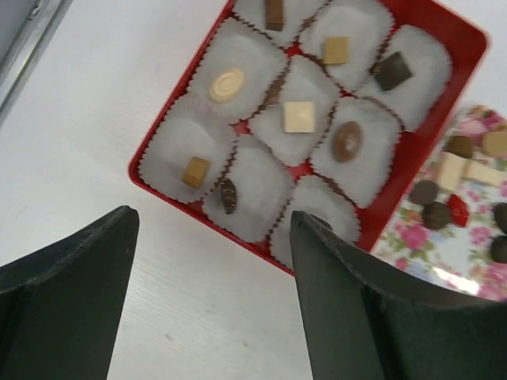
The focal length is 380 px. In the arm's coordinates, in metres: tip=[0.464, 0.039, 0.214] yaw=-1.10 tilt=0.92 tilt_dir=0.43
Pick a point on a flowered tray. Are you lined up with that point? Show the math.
Flowered tray: pixel (444, 256)
Where the gripper would land if lowered straight down: (209, 201)
Gap right in the image ≈ 0.226 m
Gap up in the image ≈ -0.052 m
Image right, in the arm's axes = (cos(yaw), sin(yaw)) = (cos(-1.10), sin(-1.10)) = (0.454, -0.891)
Image up, in the arm's axes = (-sin(yaw), cos(yaw)) = (0.891, 0.454)
Move = gap right × image right + gap up × image up = 0.226 × (0.454, -0.891) + (-0.052) × (0.891, 0.454) = (0.056, -0.225) m
Goal = tip + move = (0.464, 0.039) + (0.056, -0.225) = (0.520, -0.186) m
Length of the move = √(0.056² + (-0.225)²) = 0.232 m
Lined up (within 0.02 m)? 0.232 ≥ 0.02, so no
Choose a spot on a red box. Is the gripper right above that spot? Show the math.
Red box: pixel (416, 14)
Where the gripper would land if lowered straight down: (209, 201)
Gap right in the image ≈ 0.179 m
Gap up in the image ≈ 0.165 m
Image right, in the arm's axes = (cos(yaw), sin(yaw)) = (cos(-1.10), sin(-1.10)) = (0.454, -0.891)
Image up, in the arm's axes = (-sin(yaw), cos(yaw)) = (0.891, 0.454)
Move = gap right × image right + gap up × image up = 0.179 × (0.454, -0.891) + 0.165 × (0.891, 0.454) = (0.228, -0.085) m
Goal = tip + move = (0.464, 0.039) + (0.228, -0.085) = (0.692, -0.046) m
Length of the move = √(0.228² + (-0.085)²) = 0.243 m
Lined up (within 0.02 m)? 0.243 ≥ 0.02, so no
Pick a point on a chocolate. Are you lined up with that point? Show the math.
Chocolate: pixel (348, 134)
Where the gripper would land if lowered straight down: (209, 201)
Gap right in the image ≈ 0.124 m
Gap up in the image ≈ 0.060 m
Image right, in the arm's axes = (cos(yaw), sin(yaw)) = (cos(-1.10), sin(-1.10)) = (0.454, -0.891)
Image up, in the arm's axes = (-sin(yaw), cos(yaw)) = (0.891, 0.454)
Move = gap right × image right + gap up × image up = 0.124 × (0.454, -0.891) + 0.060 × (0.891, 0.454) = (0.110, -0.083) m
Goal = tip + move = (0.464, 0.039) + (0.110, -0.083) = (0.574, -0.044) m
Length of the move = √(0.110² + (-0.083)²) = 0.138 m
Lined up (within 0.02 m)? 0.138 ≥ 0.02, so no
